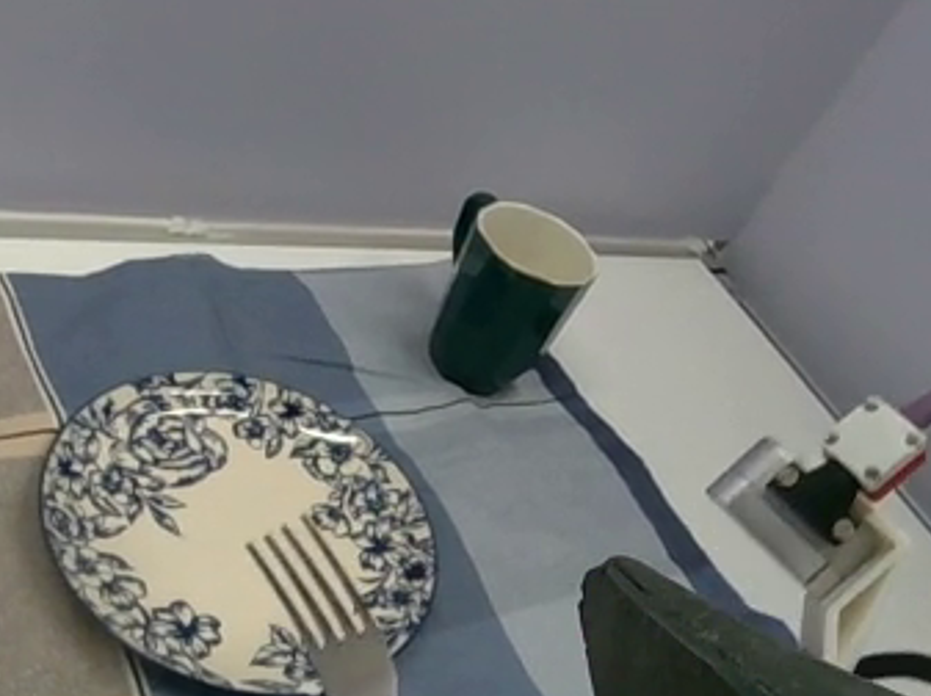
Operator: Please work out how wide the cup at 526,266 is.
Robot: About 0.077 metres
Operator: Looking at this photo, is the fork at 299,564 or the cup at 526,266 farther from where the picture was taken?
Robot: The cup
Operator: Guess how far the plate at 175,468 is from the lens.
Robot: About 0.595 metres
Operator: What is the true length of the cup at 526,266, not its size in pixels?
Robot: About 0.124 metres
